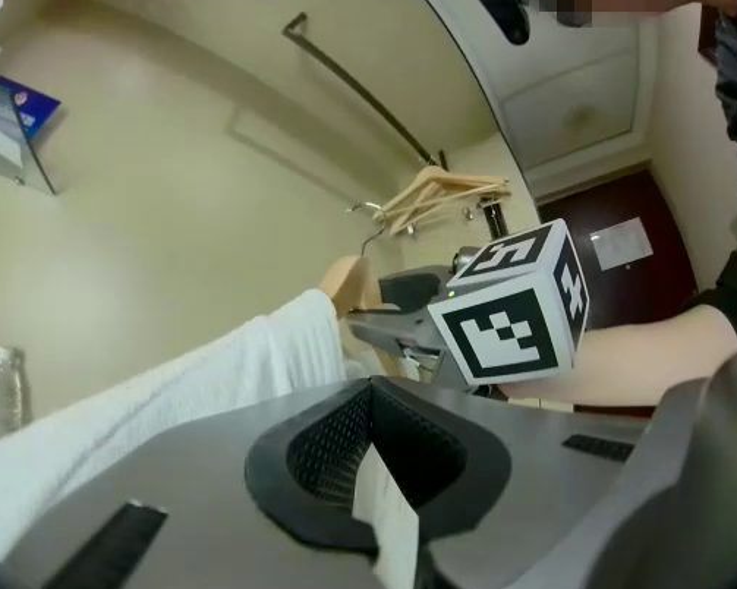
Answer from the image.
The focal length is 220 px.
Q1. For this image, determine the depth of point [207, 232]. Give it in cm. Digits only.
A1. 40.1

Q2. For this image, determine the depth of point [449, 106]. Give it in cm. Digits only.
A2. 64.3

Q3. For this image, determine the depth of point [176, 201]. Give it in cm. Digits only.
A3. 35.1

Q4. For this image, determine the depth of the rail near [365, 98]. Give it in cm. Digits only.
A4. 48.0

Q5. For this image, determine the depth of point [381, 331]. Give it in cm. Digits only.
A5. 18.1

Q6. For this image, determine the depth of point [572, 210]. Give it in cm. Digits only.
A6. 106.9

